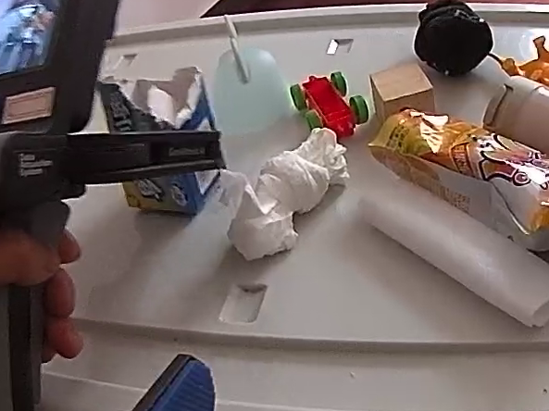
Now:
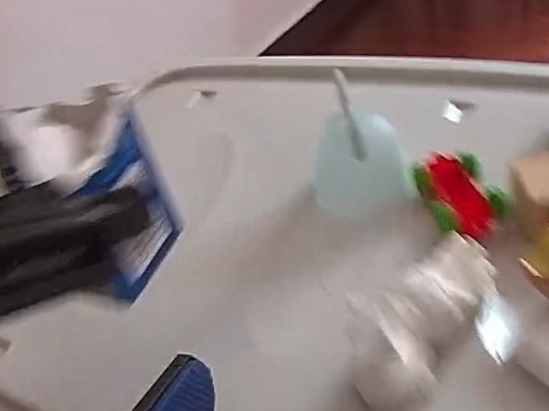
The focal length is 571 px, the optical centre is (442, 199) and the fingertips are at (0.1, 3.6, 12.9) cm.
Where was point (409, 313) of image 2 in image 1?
[274, 184]
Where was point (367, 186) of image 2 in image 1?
[251, 104]
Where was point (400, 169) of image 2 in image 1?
[281, 90]
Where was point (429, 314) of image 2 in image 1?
[290, 184]
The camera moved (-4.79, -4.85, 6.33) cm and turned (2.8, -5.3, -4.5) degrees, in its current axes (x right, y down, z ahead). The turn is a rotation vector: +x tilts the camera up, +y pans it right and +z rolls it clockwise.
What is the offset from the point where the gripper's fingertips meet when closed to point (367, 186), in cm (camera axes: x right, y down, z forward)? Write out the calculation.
In image 1: (251, 104)
Lens distortion: too large to triangulate
Depth by eye: about 33.6 cm
Right of the camera = (x - centre x) * depth / focal length = (367 - 442) * 33.6 / 571 = -4.4 cm
Down from the camera = (y - centre y) * depth / focal length = (186 - 199) * 33.6 / 571 = -0.8 cm
Offset = (right, down, depth) - fingertips = (-4.4, -0.8, 33.6) - (0.1, 3.6, 12.9) = (-4.5, -4.4, 20.7) cm
Between the fingers? no
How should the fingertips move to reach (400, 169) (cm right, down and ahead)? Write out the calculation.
In image 1: (281, 90)
Lens distortion: too large to triangulate
Depth by eye: about 33.9 cm
Right of the camera = (x - centre x) * depth / focal length = (400 - 442) * 33.9 / 571 = -2.5 cm
Down from the camera = (y - centre y) * depth / focal length = (169 - 199) * 33.9 / 571 = -1.8 cm
Offset = (right, down, depth) - fingertips = (-2.5, -1.8, 33.9) - (0.1, 3.6, 12.9) = (-2.6, -5.4, 21.0) cm
Between the fingers? no
